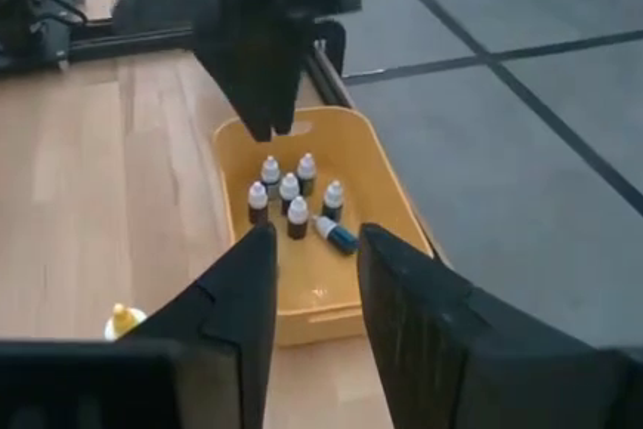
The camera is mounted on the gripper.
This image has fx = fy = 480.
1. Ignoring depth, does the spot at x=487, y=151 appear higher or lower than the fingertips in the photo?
higher
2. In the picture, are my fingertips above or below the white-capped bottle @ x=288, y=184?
below
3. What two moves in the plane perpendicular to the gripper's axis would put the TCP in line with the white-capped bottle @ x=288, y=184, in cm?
0.9 to the right / 10.8 down
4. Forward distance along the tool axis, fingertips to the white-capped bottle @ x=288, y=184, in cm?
31.3
